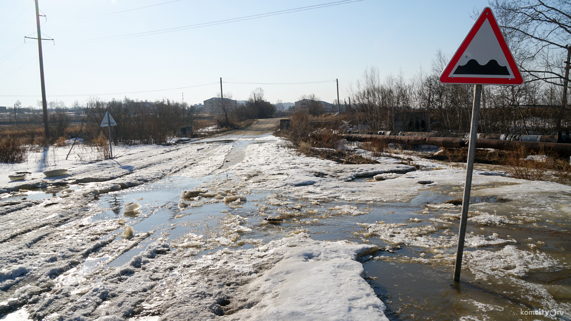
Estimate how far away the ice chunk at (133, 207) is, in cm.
613.3
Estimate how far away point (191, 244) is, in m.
4.27
